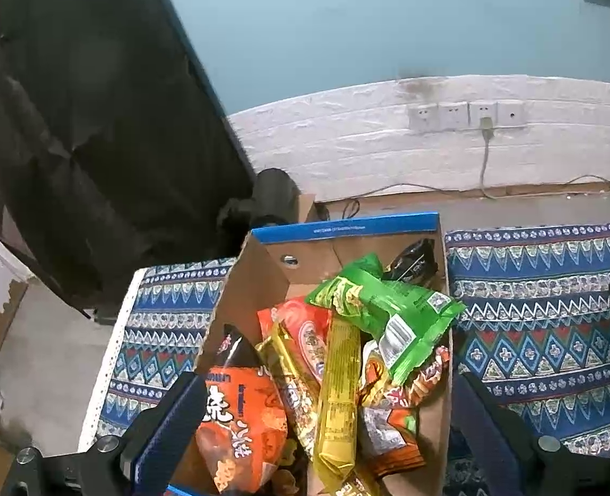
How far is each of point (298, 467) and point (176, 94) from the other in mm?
774

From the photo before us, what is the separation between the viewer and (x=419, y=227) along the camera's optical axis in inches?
12.89

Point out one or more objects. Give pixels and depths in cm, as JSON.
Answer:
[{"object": "green bag", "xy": [383, 313], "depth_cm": 22.9}, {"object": "blue cardboard box", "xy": [357, 234], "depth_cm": 36.1}, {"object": "dark curtain", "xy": [61, 136], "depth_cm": 42.4}, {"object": "black pack", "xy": [413, 262], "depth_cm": 29.9}, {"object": "orange bag", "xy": [239, 437], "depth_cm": 24.8}, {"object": "blue patterned cloth", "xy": [571, 351], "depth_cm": 27.4}]

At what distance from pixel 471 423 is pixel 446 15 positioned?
2.779 ft

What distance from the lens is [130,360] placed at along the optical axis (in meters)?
0.469

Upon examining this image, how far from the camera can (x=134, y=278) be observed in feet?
1.935

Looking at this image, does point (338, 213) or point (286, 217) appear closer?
point (286, 217)

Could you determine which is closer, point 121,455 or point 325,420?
point 121,455

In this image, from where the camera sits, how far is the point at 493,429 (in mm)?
68

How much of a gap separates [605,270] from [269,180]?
872mm

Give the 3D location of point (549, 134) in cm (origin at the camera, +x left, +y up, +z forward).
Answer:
(-70.5, 36.1, 73.5)

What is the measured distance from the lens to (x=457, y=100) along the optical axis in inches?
29.55

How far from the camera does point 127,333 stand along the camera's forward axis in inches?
19.86

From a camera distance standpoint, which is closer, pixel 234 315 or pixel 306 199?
pixel 234 315

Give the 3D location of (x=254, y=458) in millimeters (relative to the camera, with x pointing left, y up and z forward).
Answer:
(44, -169, 226)

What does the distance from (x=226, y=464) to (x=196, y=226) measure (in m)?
0.637

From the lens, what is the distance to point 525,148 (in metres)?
0.795

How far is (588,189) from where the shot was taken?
31.83 inches
